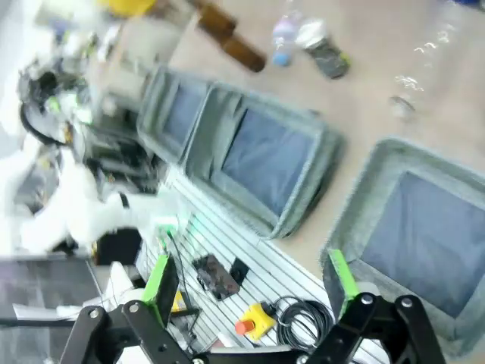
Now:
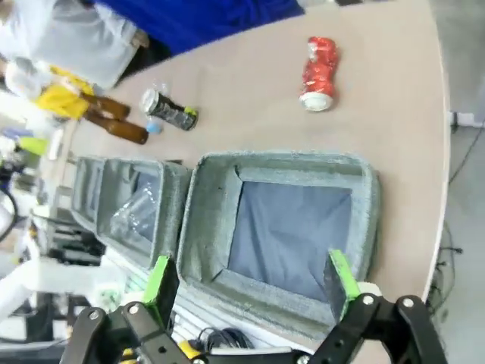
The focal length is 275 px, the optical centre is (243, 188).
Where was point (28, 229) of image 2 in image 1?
[64, 131]
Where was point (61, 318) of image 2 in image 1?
hidden
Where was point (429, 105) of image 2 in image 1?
out of view
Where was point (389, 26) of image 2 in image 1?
out of view
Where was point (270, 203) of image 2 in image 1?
[429, 206]
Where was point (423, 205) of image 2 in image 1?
out of view
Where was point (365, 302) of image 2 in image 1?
on the gripper
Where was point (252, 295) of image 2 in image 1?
[385, 294]
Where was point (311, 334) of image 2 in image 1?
[449, 353]
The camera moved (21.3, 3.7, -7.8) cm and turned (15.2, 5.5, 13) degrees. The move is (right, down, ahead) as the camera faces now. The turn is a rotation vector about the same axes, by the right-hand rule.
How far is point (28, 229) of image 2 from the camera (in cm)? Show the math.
Match in image 1: (64, 131)
Lens distortion: too large to triangulate
Depth ≈ 223.1 cm
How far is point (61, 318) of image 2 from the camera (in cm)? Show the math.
Match in image 1: hidden, so can't triangulate
Depth ≈ 235.8 cm
